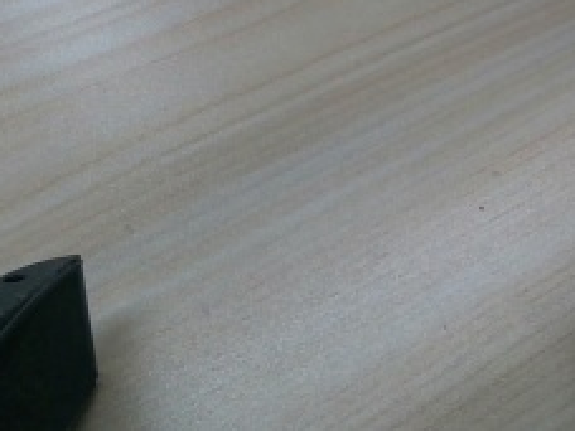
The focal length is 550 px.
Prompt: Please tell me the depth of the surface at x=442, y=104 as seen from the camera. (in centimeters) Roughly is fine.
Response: I'd say 15 centimeters.

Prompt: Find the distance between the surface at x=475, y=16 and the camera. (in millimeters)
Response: Somewhere near 166 millimeters.

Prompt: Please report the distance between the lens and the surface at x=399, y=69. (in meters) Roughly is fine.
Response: Somewhere near 0.16 meters.

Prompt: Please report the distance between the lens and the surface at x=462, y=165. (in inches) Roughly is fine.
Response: The camera is 6 inches from the surface at x=462, y=165.

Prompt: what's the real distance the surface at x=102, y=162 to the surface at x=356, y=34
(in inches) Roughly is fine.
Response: Close to 3 inches.

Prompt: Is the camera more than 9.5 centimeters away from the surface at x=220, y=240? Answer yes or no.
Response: Yes

